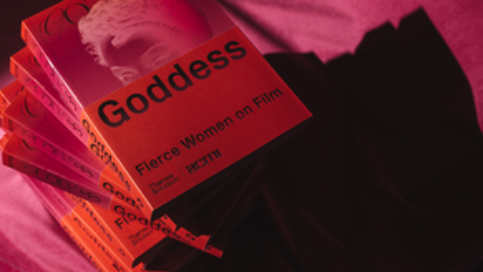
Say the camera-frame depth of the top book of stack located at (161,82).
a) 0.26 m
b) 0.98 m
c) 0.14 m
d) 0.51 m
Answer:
d
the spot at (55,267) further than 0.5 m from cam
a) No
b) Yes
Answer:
b
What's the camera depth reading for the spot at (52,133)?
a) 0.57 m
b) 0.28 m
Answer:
a
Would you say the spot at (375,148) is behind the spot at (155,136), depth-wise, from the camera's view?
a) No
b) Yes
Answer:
b
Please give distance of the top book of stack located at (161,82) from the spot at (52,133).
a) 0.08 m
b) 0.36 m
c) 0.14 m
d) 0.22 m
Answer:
c
